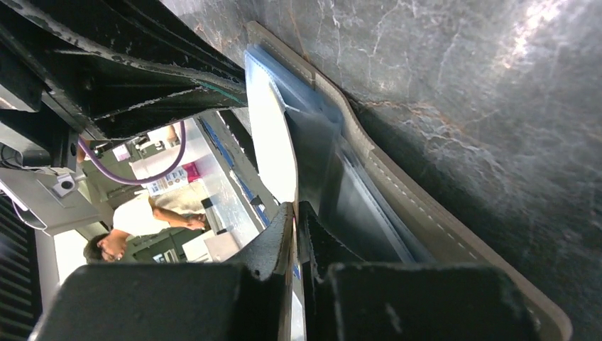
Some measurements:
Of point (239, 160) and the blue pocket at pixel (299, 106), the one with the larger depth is point (239, 160).
